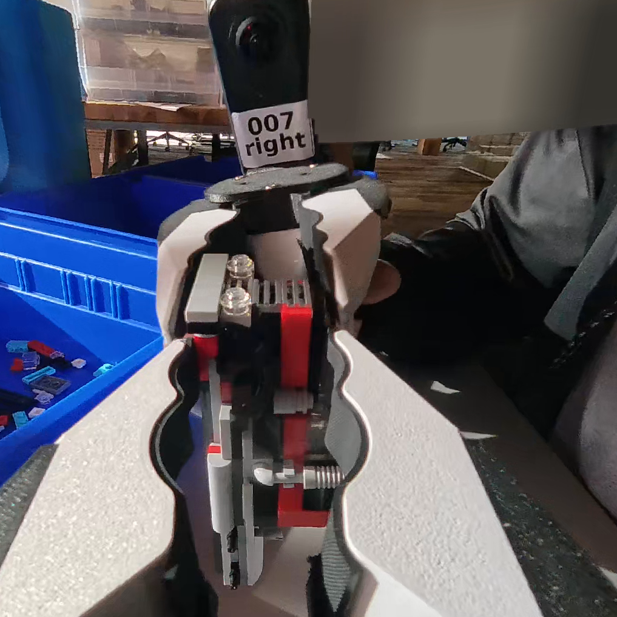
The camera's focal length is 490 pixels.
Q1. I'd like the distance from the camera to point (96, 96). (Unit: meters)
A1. 1.542 meters

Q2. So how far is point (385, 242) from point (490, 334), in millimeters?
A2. 114 millimeters

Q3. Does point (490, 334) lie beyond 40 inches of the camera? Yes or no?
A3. no

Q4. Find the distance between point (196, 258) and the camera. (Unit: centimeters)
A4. 17.7 centimeters

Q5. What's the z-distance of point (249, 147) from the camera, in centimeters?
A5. 27.3 centimeters

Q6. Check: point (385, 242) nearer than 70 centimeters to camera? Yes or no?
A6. yes

